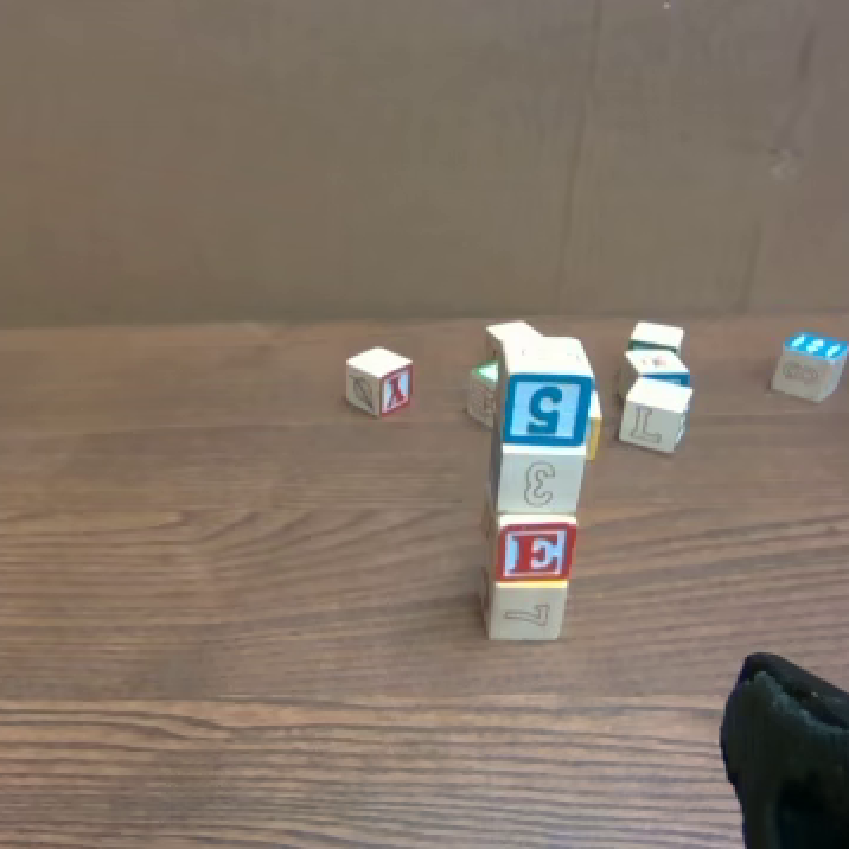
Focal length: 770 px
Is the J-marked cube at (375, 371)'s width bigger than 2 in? No.
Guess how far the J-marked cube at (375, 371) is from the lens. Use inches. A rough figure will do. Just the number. 19
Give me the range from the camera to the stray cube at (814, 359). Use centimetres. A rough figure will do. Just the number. 47
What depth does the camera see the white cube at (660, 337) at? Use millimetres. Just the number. 496
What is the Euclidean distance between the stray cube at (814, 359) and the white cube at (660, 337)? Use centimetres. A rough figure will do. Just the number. 9
